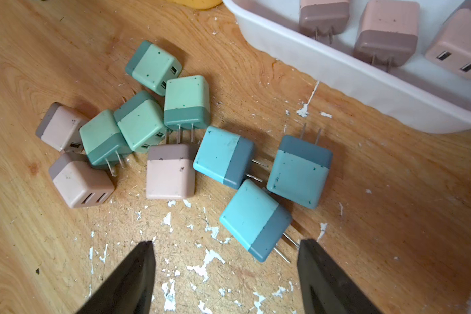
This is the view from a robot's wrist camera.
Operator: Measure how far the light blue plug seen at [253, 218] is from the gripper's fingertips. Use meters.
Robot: 0.088 meters
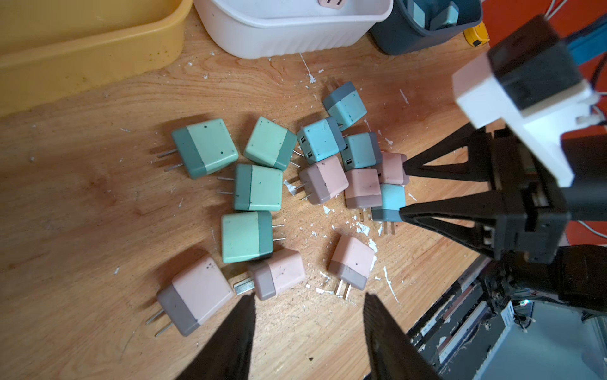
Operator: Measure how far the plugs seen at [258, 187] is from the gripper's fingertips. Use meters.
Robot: 0.127 meters
